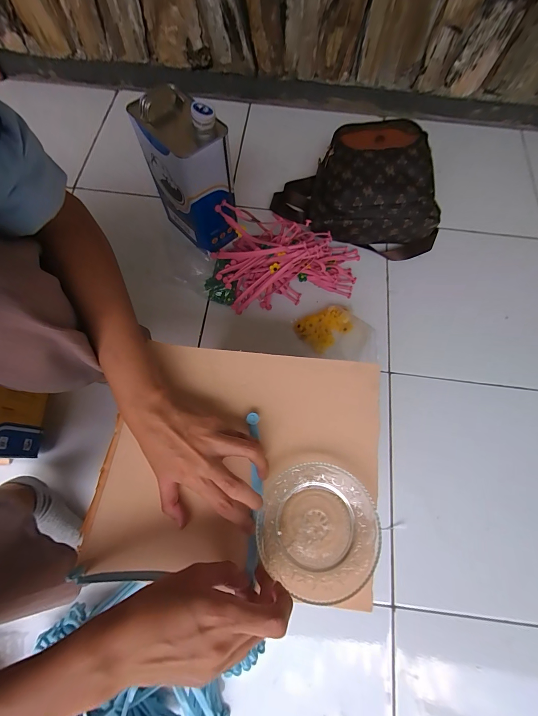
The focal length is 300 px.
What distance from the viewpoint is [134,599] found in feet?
0.71

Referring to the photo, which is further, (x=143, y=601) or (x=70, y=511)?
(x=70, y=511)

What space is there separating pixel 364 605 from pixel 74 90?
130.4 cm

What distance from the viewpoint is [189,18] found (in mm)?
705

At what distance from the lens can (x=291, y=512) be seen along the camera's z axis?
0.961ft

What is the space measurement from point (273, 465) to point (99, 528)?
0.18 meters

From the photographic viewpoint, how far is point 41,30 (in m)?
0.74

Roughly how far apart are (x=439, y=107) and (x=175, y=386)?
1030 mm

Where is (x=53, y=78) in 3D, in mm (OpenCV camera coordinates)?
(-600, -778, 820)

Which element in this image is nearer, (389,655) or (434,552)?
(389,655)

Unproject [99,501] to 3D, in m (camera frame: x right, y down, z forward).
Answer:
(-0.170, 0.144, 0.295)

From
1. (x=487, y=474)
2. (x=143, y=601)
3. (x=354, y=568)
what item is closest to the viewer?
(x=143, y=601)

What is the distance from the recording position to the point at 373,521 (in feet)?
0.93

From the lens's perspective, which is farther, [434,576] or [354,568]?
[434,576]

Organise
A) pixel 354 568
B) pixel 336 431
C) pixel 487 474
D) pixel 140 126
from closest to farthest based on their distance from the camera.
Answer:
1. pixel 354 568
2. pixel 336 431
3. pixel 140 126
4. pixel 487 474

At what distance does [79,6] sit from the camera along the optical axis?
0.70 metres

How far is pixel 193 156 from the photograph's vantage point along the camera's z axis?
0.48 metres

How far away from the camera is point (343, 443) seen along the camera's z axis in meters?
0.33

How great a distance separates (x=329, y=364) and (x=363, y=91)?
866 mm

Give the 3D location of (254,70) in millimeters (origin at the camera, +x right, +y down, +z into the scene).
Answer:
(-37, -758, 777)

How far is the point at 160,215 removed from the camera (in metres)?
0.72

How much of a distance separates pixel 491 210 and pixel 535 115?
1.191ft

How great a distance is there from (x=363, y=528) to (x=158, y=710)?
16.72 inches
